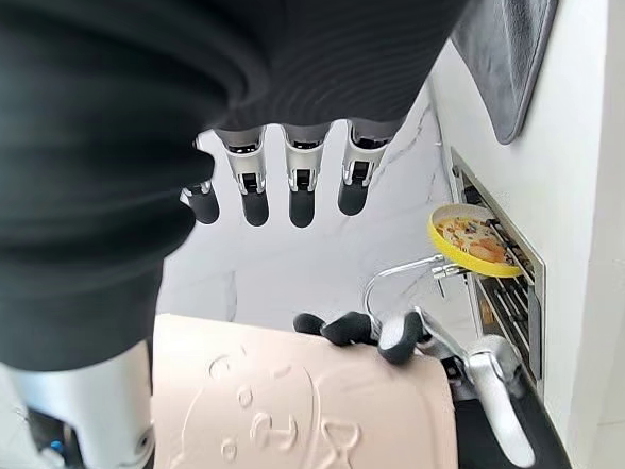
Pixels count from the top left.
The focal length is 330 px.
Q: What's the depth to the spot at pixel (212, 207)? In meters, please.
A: 0.175
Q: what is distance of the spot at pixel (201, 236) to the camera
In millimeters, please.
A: 985
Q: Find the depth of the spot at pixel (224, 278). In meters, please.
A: 1.081
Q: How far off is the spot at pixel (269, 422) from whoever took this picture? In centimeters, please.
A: 14.0
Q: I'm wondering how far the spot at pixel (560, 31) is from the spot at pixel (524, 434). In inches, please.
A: 11.1
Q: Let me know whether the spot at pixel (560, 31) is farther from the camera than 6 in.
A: yes
